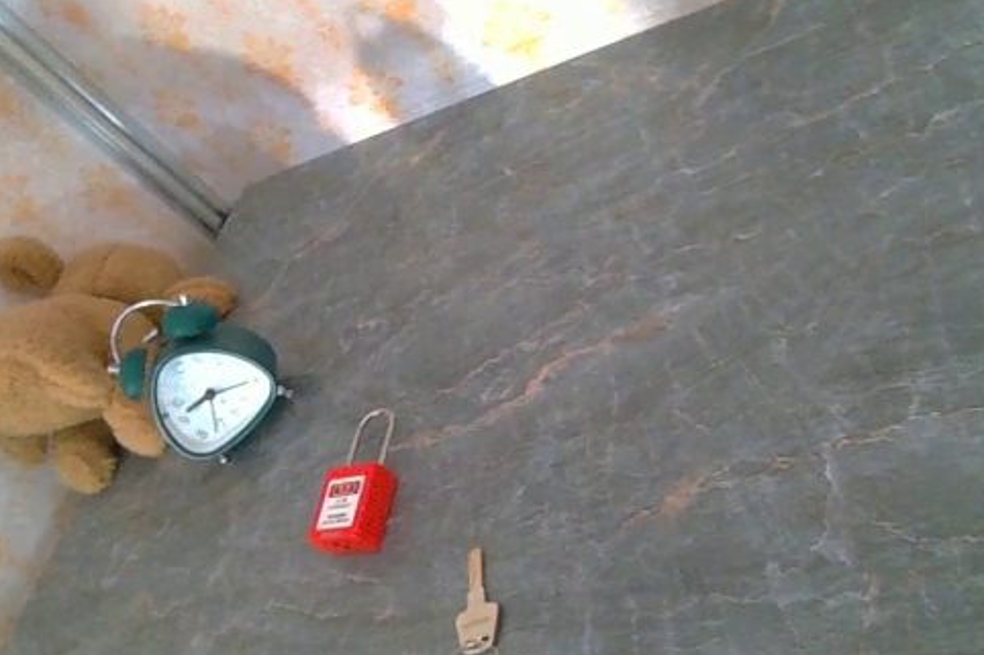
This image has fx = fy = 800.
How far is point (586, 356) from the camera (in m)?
0.410
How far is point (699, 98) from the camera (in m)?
0.458
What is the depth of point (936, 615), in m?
0.258
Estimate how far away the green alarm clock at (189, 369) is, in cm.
52.4
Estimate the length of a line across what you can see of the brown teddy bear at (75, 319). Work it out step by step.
Physical size ≈ 19.9 cm
Edge pixels: (11, 454), (112, 245)
Size in the image = √((112 - 11)² + (454 - 245)²) = 232 px
